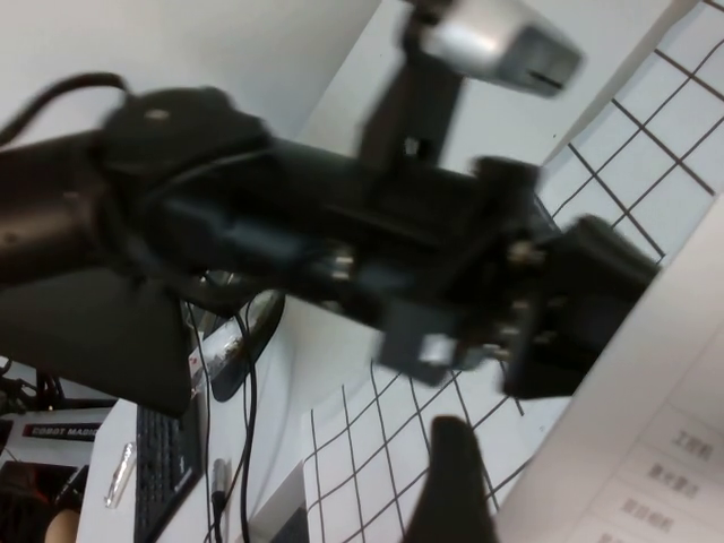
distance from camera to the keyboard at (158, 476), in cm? 90.3 cm.
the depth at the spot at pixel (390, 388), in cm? 54.5 cm.
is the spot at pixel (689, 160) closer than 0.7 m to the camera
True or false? True.
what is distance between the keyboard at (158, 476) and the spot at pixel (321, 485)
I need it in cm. 41.6 cm.
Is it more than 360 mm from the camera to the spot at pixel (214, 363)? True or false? True.
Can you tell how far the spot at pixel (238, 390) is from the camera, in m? 0.838 m.
